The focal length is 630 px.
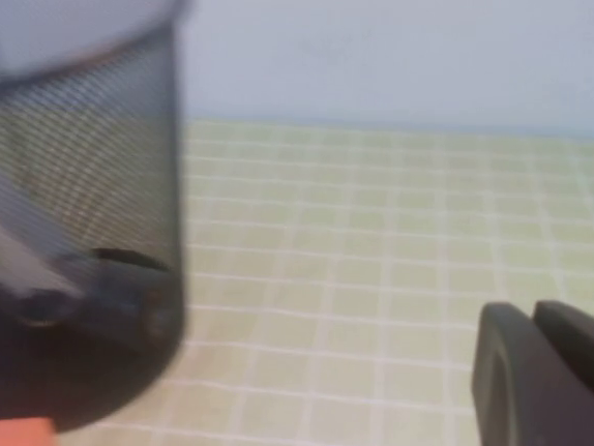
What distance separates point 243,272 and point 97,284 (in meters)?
0.198

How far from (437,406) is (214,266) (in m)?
0.237

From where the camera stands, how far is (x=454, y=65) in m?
0.698

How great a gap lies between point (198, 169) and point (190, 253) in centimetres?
15.2

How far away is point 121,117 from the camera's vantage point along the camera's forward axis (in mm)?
324

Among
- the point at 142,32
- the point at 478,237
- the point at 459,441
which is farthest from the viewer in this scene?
the point at 478,237

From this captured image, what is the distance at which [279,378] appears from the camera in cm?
46.4

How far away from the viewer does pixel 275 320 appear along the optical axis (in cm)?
51.4

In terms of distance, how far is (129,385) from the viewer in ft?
1.450

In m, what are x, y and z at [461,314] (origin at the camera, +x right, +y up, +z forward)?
(0.134, -0.074, 0.513)

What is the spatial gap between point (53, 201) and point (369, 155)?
1.479ft

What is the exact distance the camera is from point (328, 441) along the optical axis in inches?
16.47

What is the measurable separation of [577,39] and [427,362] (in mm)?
399

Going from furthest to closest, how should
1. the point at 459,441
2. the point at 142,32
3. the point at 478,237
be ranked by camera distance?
the point at 478,237, the point at 459,441, the point at 142,32

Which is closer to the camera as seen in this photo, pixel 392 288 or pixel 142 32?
pixel 142 32

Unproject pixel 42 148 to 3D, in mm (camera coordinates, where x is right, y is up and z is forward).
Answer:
(-124, 36, 309)

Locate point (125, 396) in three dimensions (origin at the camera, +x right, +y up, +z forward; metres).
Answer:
(-0.121, -0.123, 0.444)

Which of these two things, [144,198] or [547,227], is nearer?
[144,198]

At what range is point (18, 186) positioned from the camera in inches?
12.57

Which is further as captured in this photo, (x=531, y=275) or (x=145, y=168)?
(x=531, y=275)

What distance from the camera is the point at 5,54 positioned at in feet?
1.533

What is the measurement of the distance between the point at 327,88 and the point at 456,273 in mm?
291

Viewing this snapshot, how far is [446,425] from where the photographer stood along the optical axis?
0.426m
